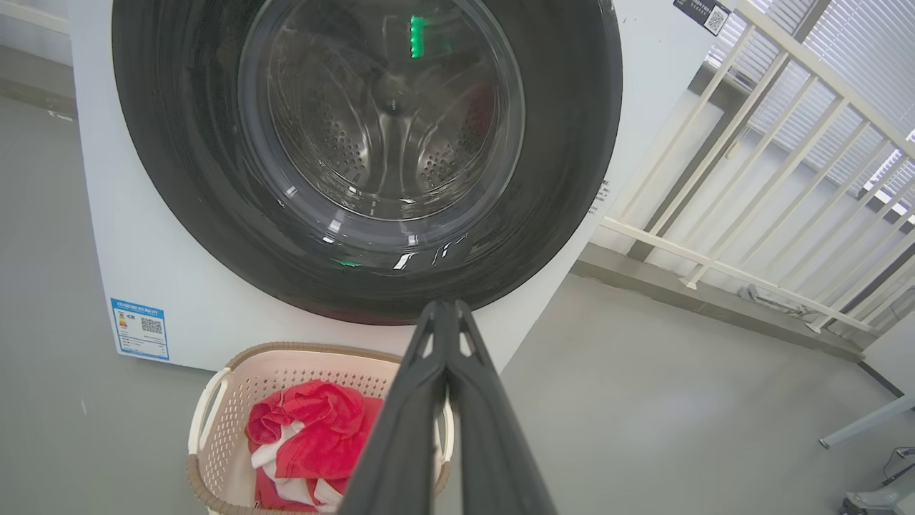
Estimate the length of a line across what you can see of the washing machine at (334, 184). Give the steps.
Real size: about 62.2 cm
Edge pixels: (87, 184), (623, 184)
Apparent size = 623 - 87 = 536 px
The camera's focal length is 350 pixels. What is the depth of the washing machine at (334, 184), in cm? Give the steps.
Depth = focal length * real size / apparent size = 350 * 62.2 / 536 = 40.6 cm
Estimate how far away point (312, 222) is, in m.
0.437
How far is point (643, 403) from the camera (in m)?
1.006
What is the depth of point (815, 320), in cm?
181.6
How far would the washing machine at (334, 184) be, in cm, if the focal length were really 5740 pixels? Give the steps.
Depth = focal length * real size / apparent size = 5740 * 62.2 / 536 = 666.1 cm
